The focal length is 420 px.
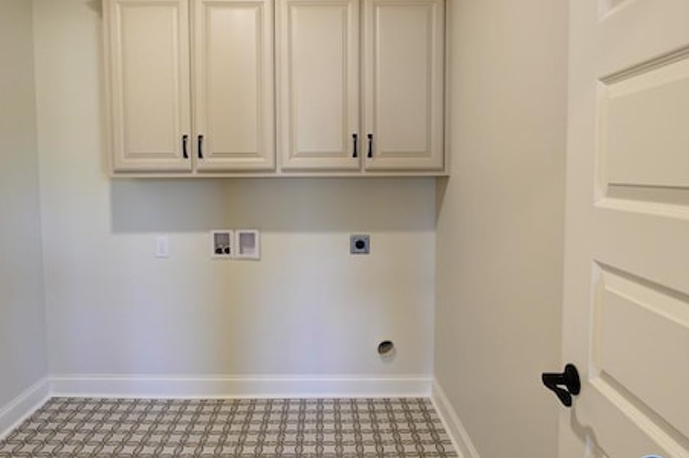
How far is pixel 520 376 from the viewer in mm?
1475

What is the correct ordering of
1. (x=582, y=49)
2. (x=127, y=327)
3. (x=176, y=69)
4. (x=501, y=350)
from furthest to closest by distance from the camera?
(x=127, y=327) > (x=176, y=69) > (x=501, y=350) > (x=582, y=49)

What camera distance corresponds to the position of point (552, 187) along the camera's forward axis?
123 cm

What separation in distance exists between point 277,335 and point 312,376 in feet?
1.05

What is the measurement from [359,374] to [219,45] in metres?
2.00

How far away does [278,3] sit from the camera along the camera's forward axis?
2.02 metres

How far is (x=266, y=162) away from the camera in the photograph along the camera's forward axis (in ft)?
7.00

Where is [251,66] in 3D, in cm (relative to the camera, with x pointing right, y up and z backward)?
(-47, 83, -206)

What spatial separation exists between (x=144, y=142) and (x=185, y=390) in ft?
4.79

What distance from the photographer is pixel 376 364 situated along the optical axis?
2606 mm

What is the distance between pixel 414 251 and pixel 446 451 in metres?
1.01

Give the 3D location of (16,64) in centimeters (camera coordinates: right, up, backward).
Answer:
(-175, 88, -211)

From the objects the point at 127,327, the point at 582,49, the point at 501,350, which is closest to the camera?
the point at 582,49

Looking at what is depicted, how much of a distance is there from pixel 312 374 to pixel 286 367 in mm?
161

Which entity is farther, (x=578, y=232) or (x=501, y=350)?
(x=501, y=350)

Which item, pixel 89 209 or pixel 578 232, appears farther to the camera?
pixel 89 209

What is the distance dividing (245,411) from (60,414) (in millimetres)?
1015

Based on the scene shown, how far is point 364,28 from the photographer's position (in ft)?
6.76

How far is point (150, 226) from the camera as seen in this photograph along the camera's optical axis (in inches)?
95.7

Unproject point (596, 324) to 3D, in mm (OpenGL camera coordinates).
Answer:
(464, -173, -826)

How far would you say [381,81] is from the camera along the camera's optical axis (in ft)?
6.92

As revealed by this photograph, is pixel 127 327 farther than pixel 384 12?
Yes

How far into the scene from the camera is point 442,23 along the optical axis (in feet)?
6.83
